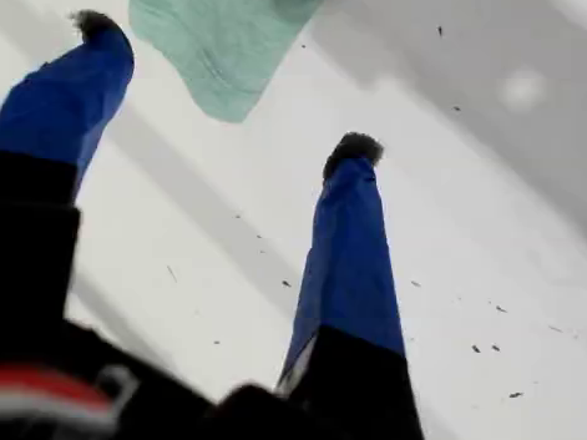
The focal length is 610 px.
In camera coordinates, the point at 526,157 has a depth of 18.0 cm.
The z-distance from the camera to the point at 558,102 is 16.6 cm.
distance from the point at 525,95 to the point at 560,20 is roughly 2.3 cm
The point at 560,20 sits 15.4 cm from the camera.
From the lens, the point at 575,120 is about 16.7 cm away.
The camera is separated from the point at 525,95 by 17.0 cm.
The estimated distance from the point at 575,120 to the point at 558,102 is 0.7 cm.
